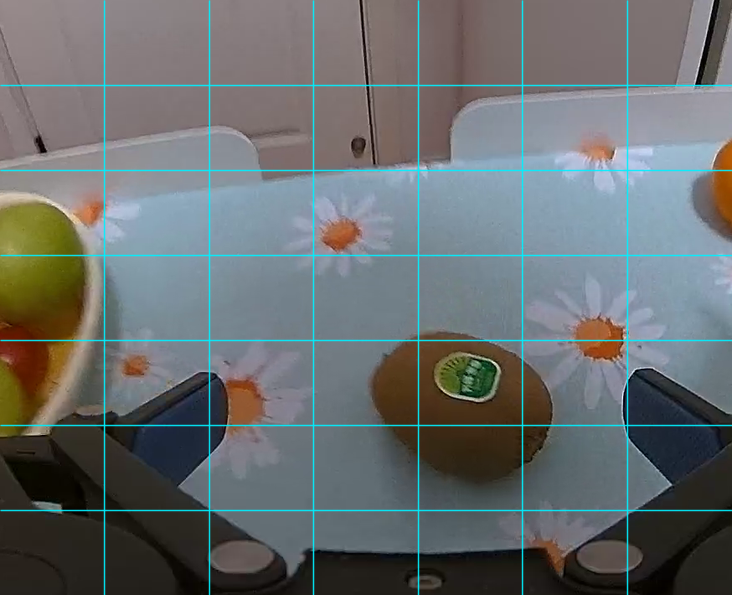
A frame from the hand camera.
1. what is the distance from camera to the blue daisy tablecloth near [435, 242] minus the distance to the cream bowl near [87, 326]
6.4 centimetres
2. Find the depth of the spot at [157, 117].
126.0 centimetres
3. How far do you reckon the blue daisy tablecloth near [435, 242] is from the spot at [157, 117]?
113.6 centimetres
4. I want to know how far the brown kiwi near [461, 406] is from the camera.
19.7 centimetres
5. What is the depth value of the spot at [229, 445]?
23.6 centimetres
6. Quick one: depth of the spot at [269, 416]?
24.3 centimetres
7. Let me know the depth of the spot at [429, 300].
27.5 centimetres
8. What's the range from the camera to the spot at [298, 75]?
121.8 centimetres
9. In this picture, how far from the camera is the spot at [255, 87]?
123.0 centimetres
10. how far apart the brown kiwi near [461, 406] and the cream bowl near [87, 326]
14.7 centimetres
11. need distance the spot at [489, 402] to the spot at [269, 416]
9.1 centimetres
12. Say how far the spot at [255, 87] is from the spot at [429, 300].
107.9 centimetres
